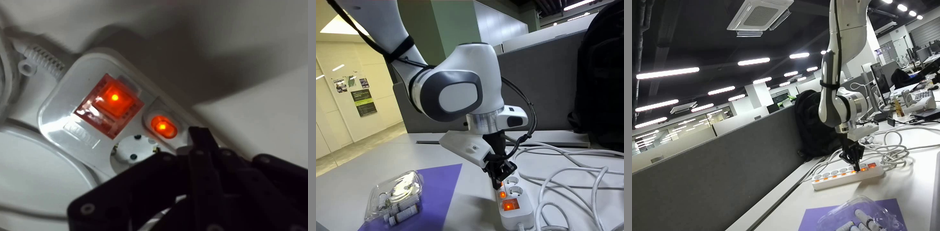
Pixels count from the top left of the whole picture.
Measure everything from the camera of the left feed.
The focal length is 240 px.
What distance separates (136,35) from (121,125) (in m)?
0.07

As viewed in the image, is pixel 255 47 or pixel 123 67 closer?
pixel 123 67

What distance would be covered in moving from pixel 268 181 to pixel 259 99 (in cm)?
13.1

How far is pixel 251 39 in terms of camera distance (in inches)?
7.49

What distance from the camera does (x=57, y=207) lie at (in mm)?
229

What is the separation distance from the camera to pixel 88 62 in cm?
14.5

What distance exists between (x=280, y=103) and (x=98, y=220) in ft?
0.64

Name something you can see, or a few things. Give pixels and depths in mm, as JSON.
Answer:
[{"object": "small oval orange switch", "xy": [163, 127], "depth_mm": 168}, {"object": "large red main switch", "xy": [114, 99], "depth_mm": 156}]

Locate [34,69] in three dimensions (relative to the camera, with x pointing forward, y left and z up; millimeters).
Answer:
(165, 83, 32)

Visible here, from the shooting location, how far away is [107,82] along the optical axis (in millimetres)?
151

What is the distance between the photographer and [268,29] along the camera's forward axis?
189 mm

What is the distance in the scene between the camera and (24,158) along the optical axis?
0.677 feet

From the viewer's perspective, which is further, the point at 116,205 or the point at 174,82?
the point at 174,82

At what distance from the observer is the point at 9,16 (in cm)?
16.8

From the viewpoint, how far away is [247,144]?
226mm

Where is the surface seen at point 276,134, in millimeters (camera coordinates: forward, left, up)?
(225, -118, -18)

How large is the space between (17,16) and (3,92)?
2.15 inches
